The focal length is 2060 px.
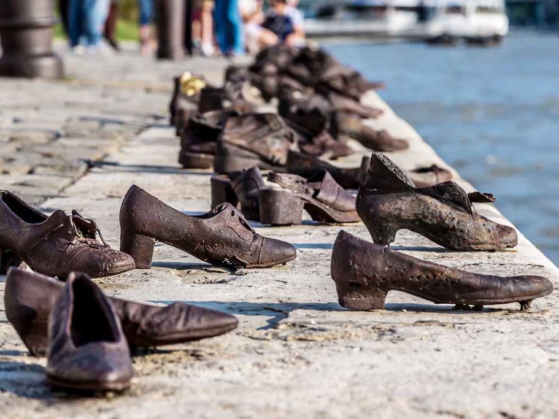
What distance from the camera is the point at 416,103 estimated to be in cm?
3390

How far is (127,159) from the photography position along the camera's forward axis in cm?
1104

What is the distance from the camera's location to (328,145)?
1084 centimetres

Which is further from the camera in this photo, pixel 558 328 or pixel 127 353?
pixel 558 328

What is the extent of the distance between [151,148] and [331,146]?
5.01 ft

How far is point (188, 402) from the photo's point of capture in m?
3.87

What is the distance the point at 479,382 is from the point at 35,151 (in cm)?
742

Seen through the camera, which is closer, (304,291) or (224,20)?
(304,291)

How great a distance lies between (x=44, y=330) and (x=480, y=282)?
126 centimetres

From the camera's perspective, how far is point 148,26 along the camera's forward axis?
1340 inches

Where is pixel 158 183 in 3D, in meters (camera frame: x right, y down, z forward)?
(-0.56, -0.12, 9.50)

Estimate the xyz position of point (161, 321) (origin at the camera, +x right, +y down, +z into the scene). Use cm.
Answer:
(-25, 23, 430)

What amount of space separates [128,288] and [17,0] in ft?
46.8

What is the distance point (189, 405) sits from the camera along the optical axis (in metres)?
3.83

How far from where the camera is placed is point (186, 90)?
13790mm

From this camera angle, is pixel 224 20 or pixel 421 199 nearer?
pixel 421 199

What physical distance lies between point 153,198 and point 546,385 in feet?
6.80

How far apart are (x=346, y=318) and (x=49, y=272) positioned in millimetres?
961

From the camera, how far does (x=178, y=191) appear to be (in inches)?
356

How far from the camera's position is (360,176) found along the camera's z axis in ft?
28.1

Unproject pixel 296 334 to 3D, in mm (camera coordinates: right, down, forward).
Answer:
(38, 288, 4738)

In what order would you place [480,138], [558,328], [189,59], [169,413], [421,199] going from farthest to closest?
[189,59] > [480,138] > [421,199] > [558,328] > [169,413]

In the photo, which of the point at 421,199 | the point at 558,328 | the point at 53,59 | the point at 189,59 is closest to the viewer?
the point at 558,328
